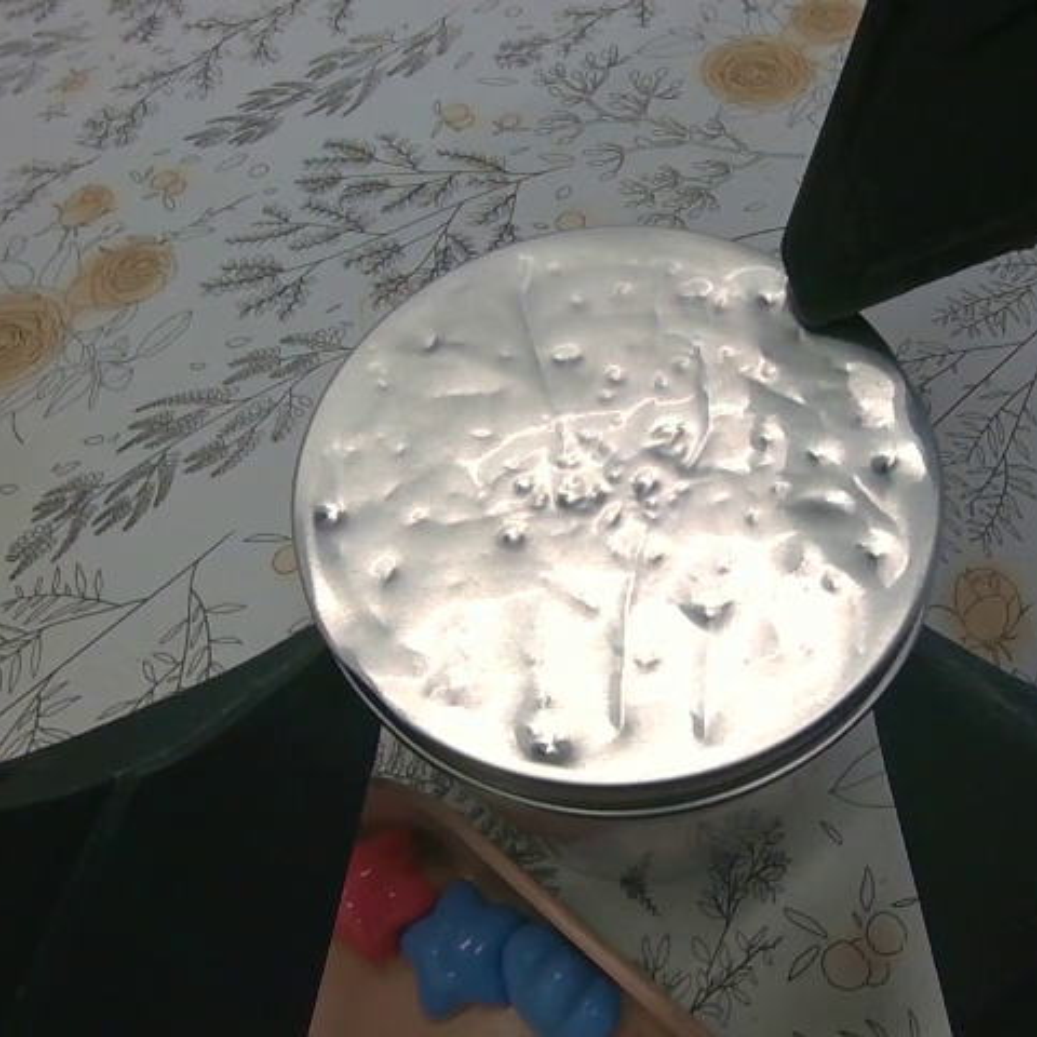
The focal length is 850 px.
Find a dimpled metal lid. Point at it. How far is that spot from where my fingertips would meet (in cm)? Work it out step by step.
Where the fingertips would meet: at (629, 629), depth ~ 14.9 cm
Dimpled metal lid: at (618, 513), depth ~ 10.5 cm
Forward = object depth - fingertip depth = 10.5 - 14.9 = -4.4 cm
Right of the fingertips ~ -0.1 cm
Down from the fingertips ~ -2.0 cm
Straight-line distance = sqrt(forward**2 + right**2 + down**2) = sqrt((-4.4)**2 + (-0.1)**2 + (-2.0)**2) = 4.8 cm
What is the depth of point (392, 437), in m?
0.112
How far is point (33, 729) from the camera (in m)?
0.196
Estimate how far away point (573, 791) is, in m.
0.091
